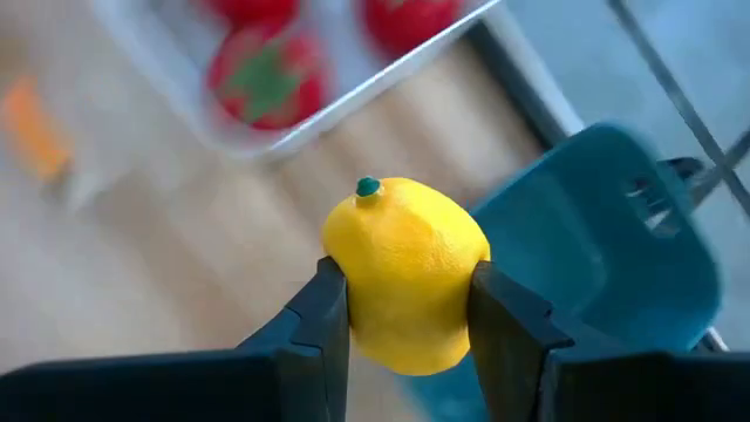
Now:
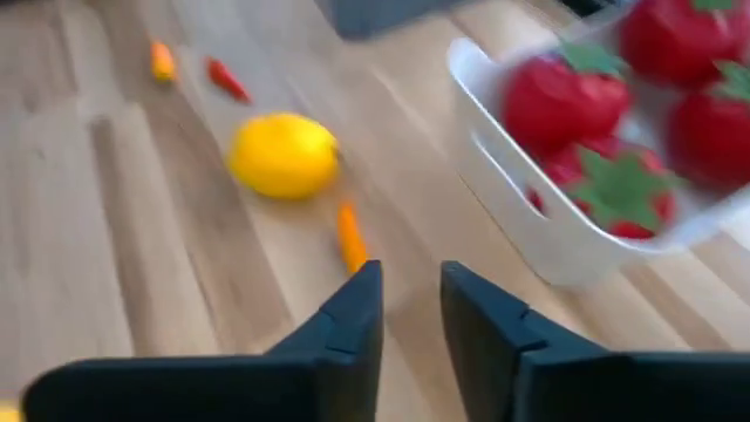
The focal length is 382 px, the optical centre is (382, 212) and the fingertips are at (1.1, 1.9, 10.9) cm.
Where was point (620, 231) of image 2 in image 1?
[263, 124]
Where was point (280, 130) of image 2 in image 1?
out of view
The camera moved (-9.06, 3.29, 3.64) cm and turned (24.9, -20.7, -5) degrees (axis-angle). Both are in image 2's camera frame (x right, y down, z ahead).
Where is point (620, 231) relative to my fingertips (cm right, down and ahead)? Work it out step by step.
In image 1: (263, 124)
Lens distortion: small
Corrected for the turn = (263, 124) rotated by (-24.9, 20.7, 5) degrees = (407, 291)
Shift in x = 407 − 620 = -213 px
Pixels from centre = 407 − 382 = 25 px
Depth = (focal length × move right − pixels from centre × move ahead) ÷ shift = (382 × (-9.06) − 25 × 3.64) ÷ (-213) = (-3460.92 − 91) ÷ (-213) = -3551.92 ÷ (-213) = 16.7 cm
Right of the camera = (x − centre x) × depth ÷ focal length = (620 − 382) × 16.7 ÷ 382 = 10.4 cm
Down from the camera = (y − centre y) × depth ÷ focal length = (231 − 212) × 16.7 ÷ 382 = 0.8 cm
Offset = (right, down, depth) − fingertips = (10.4, 0.8, 16.7) − (1.1, 1.9, 10.9) = (9.3, -1.1, 5.8) cm
Would the fingertips close on that exact spot? no
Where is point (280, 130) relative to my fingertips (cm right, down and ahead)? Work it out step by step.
In image 1: out of view, so can't triangulate
Depth by eye ≈ 22.7 cm
Right of the camera = (x − centre x) × depth ÷ focal length = (280 − 382) × 22.7 ÷ 382 = -6.1 cm
Down from the camera = (y − centre y) × depth ÷ focal length = (130 − 212) × 22.7 ÷ 382 = -4.9 cm
Offset = (right, down, depth) − fingertips = (-6.1, -4.9, 22.7) − (1.1, 1.9, 10.9) = (-7.2, -6.8, 11.8) cm
Would the fingertips close on that exact spot? no
